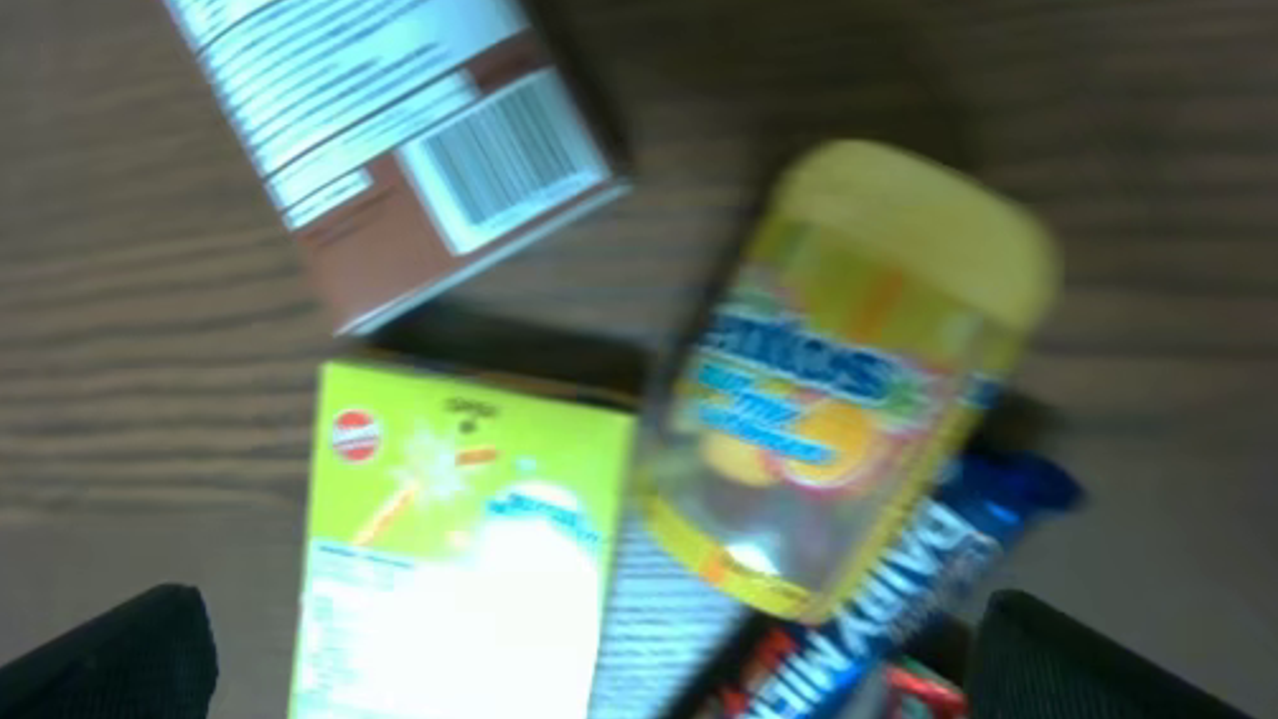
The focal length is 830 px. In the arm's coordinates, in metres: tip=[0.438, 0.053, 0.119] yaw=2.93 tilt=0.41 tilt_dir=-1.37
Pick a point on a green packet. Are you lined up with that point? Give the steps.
Green packet: pixel (466, 463)
Spot straight below the gripper: (647, 466)
Error right in the image ≈ -0.046 m
Error up in the image ≈ -0.006 m
Image right, in the arm's axes = (cos(yaw), sin(yaw)) = (cos(2.93), sin(2.93)) = (-0.978, 0.210)
Image up, in the arm's axes = (-sin(yaw), cos(yaw)) = (-0.210, -0.978)
Move = error right * image right + error up * image up = -0.046 * (-0.978, 0.210) + (-0.006) * (-0.210, -0.978) = (0.046, -0.004) m
Goal = tip + move = (0.438, 0.053) + (0.046, -0.004) = (0.484, 0.049) m
Length of the move = sqrt(0.046^2 + (-0.004)^2) = 0.046 m
Lined up (within 0.02 m)? 0.046 >= 0.02, so no
